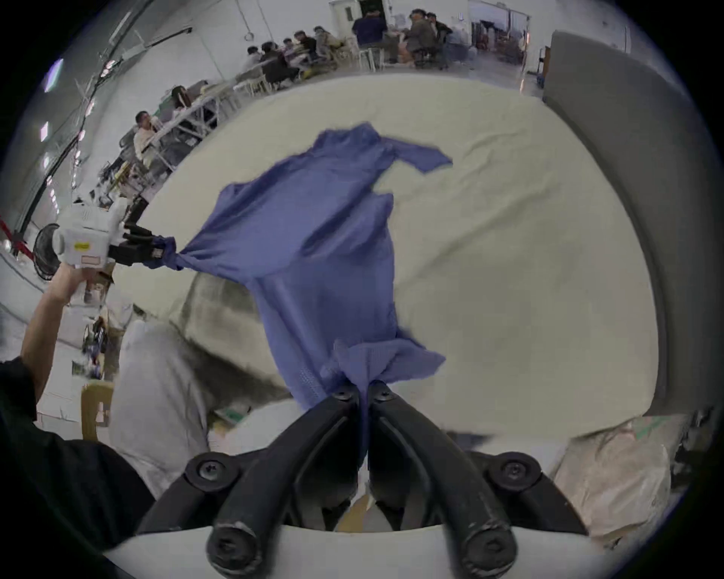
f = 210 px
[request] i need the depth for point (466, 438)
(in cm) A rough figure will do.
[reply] Estimated at 21 centimeters.
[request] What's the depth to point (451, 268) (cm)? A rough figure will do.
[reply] 29 centimeters.
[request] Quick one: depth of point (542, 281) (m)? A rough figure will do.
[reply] Approximately 0.26 meters.
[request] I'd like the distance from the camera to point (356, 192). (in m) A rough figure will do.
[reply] I'd estimate 0.37 meters.
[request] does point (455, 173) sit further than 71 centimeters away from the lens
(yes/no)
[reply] no
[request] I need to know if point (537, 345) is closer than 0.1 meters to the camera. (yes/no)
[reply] no
